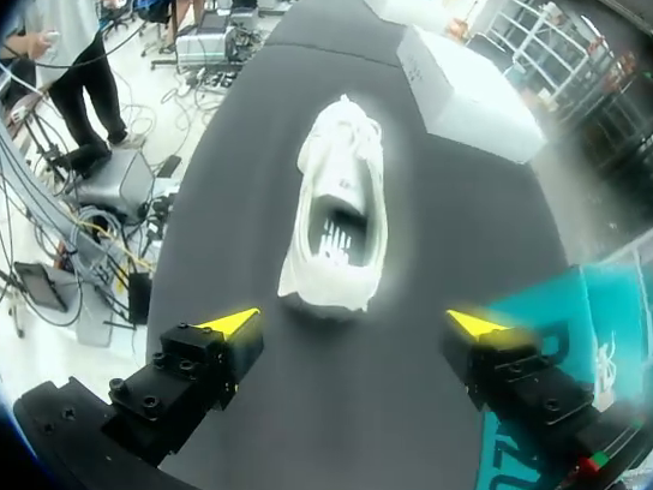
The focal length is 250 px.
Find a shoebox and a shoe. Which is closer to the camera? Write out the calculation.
Shoebox: at (468, 105), depth ≈ 37.6 cm
Shoe: at (348, 231), depth ≈ 22.4 cm
Depths: 22.4 < 37.6
Closer: shoe
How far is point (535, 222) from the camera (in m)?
0.425
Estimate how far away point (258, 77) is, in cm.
40.2
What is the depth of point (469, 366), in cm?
6.4
